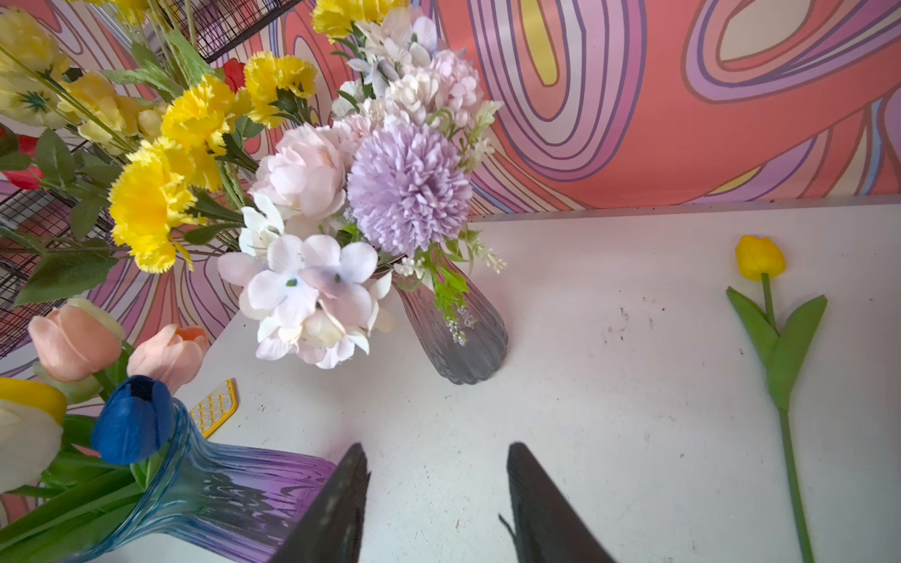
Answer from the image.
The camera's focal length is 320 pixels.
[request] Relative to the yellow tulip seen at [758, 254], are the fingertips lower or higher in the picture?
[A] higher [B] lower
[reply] [B] lower
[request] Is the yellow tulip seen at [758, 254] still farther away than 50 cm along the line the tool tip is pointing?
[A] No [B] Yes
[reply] [A] No
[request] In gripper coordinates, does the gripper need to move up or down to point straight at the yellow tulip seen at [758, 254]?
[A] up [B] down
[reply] [B] down
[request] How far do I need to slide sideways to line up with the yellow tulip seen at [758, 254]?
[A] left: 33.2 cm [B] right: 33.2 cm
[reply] [B] right: 33.2 cm
